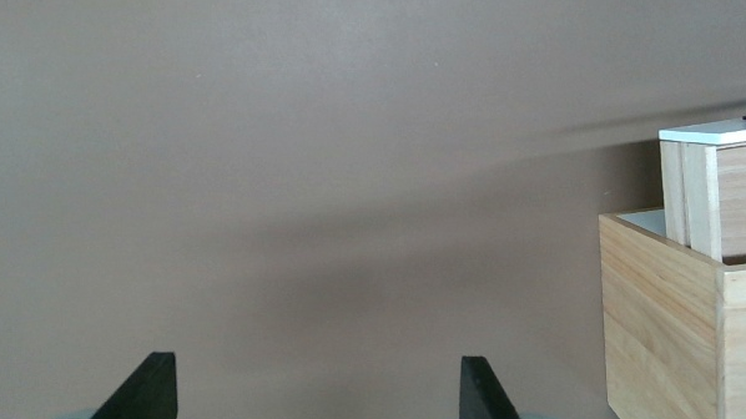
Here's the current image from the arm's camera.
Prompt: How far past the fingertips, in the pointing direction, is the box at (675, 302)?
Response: 0.275 m

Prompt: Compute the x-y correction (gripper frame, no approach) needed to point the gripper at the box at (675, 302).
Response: right by 0.311 m, then down by 0.073 m

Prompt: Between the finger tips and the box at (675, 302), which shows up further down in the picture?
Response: the finger tips

